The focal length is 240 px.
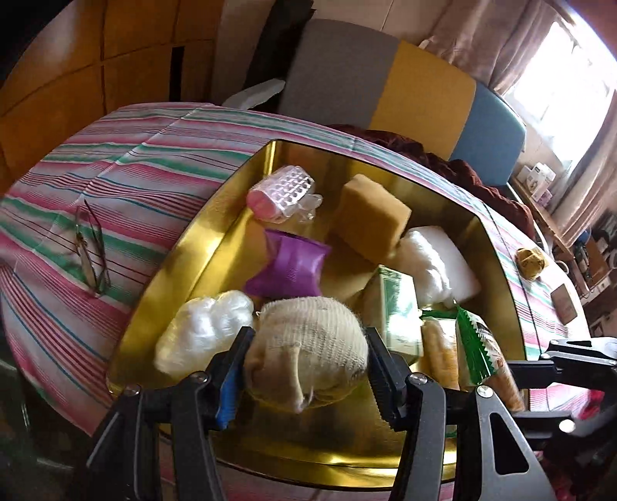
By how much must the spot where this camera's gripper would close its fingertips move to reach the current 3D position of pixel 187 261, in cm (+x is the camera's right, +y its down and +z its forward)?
(-7.6, -3.9, 0.9)

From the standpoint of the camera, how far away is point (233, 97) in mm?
496

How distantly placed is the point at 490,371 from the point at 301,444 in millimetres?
118

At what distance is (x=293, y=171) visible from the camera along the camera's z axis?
219mm

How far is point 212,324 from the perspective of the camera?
112mm

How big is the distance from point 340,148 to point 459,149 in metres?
0.790

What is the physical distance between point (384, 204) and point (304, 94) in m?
0.857

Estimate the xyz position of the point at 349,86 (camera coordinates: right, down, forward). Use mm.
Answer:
(169, -710, 704)

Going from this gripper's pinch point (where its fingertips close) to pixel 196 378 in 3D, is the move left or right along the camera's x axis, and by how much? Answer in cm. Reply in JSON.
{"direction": "left", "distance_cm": 3.9}

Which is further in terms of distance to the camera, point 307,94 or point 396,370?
point 307,94

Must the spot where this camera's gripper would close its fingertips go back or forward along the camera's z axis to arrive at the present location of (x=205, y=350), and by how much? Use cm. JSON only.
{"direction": "back", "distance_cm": 2.7}

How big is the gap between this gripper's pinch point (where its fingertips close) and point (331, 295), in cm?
6.2

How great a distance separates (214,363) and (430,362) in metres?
0.160

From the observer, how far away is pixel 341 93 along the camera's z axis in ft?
2.393

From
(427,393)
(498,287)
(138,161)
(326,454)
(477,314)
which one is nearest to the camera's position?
(427,393)

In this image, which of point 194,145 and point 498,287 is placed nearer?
point 498,287

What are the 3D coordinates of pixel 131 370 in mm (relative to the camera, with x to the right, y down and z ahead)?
(-91, 53, 90)

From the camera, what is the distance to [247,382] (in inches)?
3.45

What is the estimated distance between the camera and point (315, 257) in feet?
0.544

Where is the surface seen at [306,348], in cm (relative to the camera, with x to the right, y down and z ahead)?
(0.0, 3.1, 8.8)

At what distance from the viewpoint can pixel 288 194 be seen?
8.03 inches

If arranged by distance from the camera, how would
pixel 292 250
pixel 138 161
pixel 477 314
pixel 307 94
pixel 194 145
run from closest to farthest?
pixel 292 250
pixel 477 314
pixel 138 161
pixel 194 145
pixel 307 94

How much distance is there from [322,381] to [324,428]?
65mm

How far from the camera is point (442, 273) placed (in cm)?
18.0

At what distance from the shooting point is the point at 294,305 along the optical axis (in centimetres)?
10.6

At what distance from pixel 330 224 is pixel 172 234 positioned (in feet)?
0.504

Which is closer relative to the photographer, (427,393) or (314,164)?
(427,393)
